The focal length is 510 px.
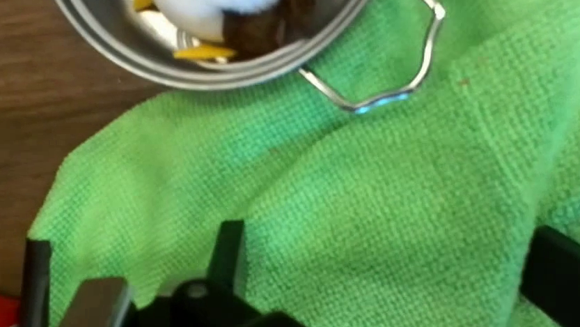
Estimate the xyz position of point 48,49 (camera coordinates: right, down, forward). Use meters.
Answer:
(-0.089, -0.042, 0.193)

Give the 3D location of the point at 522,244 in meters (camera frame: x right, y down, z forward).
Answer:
(0.066, 0.023, 0.143)

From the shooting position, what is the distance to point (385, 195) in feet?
0.500

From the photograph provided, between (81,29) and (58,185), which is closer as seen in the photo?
(81,29)

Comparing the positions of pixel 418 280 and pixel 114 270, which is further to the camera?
pixel 114 270

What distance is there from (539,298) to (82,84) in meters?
0.171

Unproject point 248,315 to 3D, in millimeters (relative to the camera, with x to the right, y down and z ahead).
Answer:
(-8, 30, 100)

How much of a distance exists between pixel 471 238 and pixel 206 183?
0.086 meters

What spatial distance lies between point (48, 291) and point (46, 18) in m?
0.100

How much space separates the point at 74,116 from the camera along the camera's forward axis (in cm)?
19.3

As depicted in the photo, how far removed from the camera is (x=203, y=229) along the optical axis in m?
0.171

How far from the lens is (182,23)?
162mm

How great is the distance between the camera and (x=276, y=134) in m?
0.171

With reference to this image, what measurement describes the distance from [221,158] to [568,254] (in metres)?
0.108

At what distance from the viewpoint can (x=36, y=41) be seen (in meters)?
0.194

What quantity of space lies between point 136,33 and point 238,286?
9.8cm

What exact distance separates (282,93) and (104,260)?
0.086 metres

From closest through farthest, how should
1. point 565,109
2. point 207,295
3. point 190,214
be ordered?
point 207,295
point 565,109
point 190,214

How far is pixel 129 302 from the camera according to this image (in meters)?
0.107

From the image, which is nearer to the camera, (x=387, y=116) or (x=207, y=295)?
(x=207, y=295)

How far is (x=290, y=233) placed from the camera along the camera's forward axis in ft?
0.514

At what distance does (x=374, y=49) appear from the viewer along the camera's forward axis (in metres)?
0.168

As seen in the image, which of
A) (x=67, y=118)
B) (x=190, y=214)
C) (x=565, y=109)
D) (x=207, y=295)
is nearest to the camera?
(x=207, y=295)
